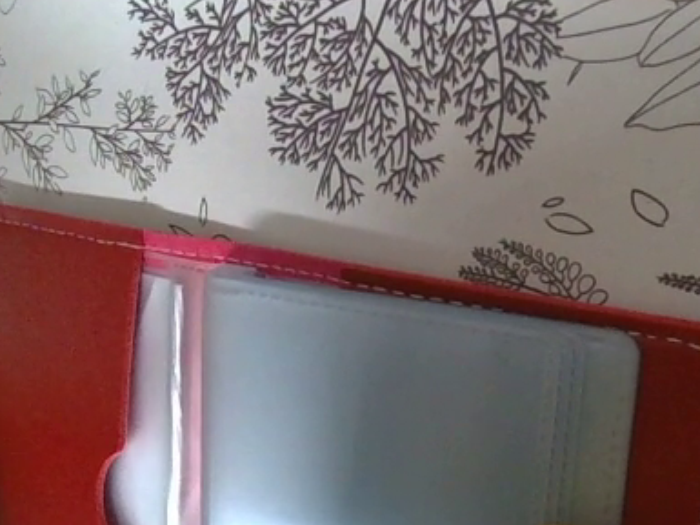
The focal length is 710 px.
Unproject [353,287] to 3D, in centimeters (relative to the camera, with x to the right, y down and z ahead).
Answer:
(0.1, 0.4, 11.0)

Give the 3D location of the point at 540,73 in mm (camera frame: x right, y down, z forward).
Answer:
(25, -25, 92)

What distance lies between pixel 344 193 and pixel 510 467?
48 millimetres

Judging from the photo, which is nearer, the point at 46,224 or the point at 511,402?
the point at 511,402

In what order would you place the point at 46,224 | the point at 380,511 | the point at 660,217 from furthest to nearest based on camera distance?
the point at 46,224 > the point at 380,511 > the point at 660,217

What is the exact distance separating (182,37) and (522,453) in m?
0.090

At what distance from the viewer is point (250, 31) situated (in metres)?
0.118

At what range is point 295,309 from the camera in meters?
0.110

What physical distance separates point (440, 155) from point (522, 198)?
0.014 metres

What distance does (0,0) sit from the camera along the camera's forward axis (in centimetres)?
15.5

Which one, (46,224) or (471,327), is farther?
(46,224)

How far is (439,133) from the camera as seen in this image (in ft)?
0.331

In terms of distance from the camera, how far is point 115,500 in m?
0.141

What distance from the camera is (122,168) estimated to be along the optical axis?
0.139 meters

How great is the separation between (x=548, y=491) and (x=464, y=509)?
0.042 ft

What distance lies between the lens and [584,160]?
9.0 centimetres

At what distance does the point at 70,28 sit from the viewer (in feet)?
0.469

